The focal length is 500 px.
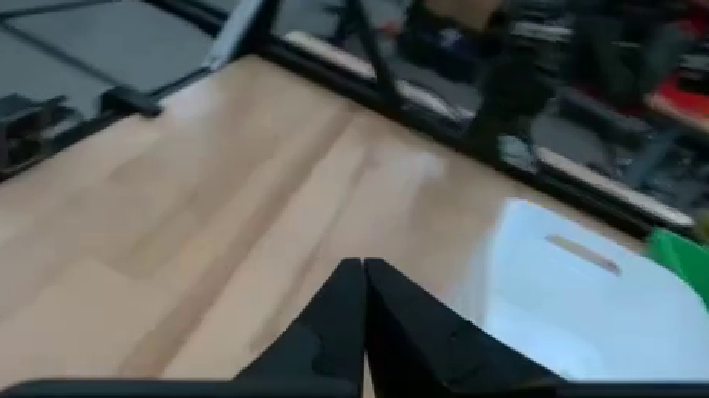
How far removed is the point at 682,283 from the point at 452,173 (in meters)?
0.318

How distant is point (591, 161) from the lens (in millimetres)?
3373

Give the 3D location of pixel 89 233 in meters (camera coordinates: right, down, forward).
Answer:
(-0.187, 0.024, 0.336)

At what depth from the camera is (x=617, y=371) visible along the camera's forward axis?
38.0 cm

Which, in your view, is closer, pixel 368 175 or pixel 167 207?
pixel 167 207

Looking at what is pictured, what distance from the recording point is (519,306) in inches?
16.53

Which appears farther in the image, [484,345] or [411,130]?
[411,130]

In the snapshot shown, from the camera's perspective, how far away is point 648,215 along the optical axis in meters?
0.730

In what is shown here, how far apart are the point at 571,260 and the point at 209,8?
606 mm

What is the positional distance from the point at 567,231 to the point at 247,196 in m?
0.259

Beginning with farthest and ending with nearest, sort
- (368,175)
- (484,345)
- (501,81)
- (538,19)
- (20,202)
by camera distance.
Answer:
(501,81) > (368,175) > (538,19) > (20,202) > (484,345)

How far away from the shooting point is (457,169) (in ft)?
2.152

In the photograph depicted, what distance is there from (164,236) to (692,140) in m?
2.689

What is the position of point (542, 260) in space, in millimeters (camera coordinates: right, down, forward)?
(142, 47, 392)

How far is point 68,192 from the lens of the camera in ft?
1.174

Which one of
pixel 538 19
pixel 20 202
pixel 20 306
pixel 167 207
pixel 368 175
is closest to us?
pixel 20 306

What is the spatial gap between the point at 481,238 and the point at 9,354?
0.435 m

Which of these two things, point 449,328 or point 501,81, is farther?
point 501,81

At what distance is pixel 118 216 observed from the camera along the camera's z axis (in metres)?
0.361

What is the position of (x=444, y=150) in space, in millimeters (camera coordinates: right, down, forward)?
(121, -66, 691)

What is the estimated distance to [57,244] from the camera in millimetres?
319

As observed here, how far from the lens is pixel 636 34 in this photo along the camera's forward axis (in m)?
0.415

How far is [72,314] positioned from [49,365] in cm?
3.5
